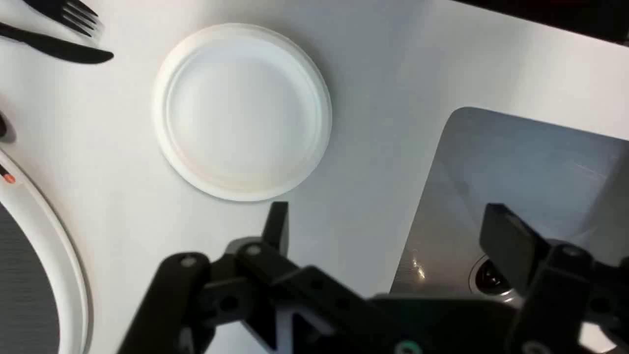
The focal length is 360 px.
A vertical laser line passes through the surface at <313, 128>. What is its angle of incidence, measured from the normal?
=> 23°
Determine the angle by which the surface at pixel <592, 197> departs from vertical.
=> 85°
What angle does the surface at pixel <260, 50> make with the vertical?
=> 63°
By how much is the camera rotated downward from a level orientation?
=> 71°
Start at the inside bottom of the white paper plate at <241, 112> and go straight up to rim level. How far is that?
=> 0.4in
